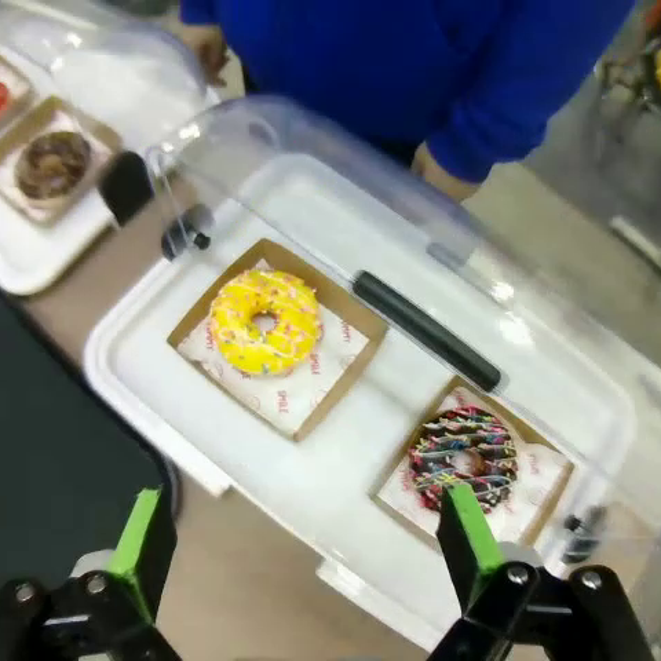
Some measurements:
Q: Quick check: width of the yellow donut? Round it.
A: around 9 cm
Q: Say the depth of the yellow donut. Round it.
A: around 41 cm
